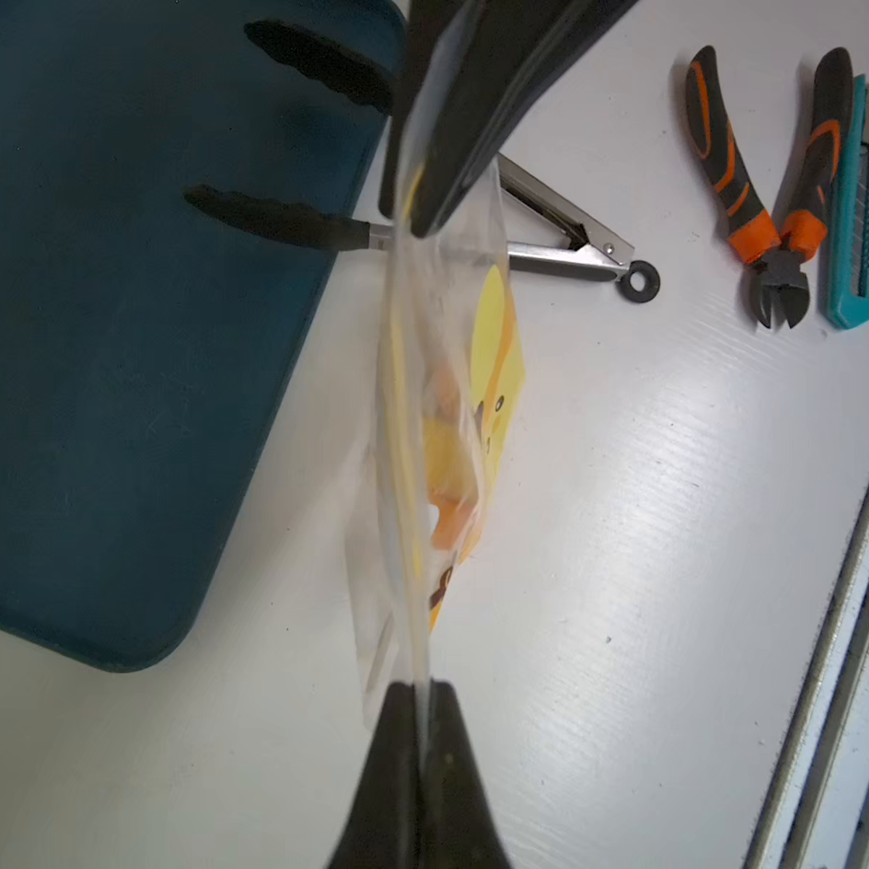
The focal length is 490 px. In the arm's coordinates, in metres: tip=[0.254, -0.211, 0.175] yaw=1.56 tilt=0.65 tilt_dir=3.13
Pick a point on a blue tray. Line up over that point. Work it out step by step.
Blue tray: pixel (15, 375)
Spot straight below the gripper: (421, 596)
Offset right in the image: about -0.219 m
Offset up in the image: about 0.109 m
Image right, in the arm's axes = (cos(yaw), sin(yaw)) = (cos(1.56), sin(1.56)) = (0.011, 1.000)
Image up, in the arm's axes = (-sin(yaw), cos(yaw)) = (-1.000, 0.011)
Move = offset right * image right + offset up * image up = -0.219 * (0.011, 1.000) + 0.109 * (-1.000, 0.011) = (-0.111, -0.218) m
Goal = tip + move = (0.254, -0.211) + (-0.111, -0.218) = (0.143, -0.429) m
Distance to move = sqrt((-0.111)^2 + (-0.218)^2) = 0.245 m
Lined up before moving (within 0.02 m)? 0.245 >= 0.02, so no
